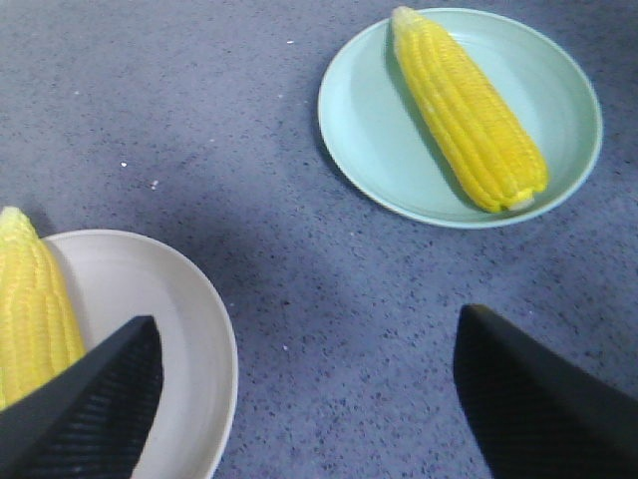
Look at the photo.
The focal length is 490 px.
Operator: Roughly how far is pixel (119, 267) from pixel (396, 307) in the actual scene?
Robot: 7.3 inches.
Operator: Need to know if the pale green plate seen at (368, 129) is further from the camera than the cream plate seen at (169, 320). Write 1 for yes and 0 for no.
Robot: 1
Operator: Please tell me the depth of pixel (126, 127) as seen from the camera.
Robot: 15.9 inches.
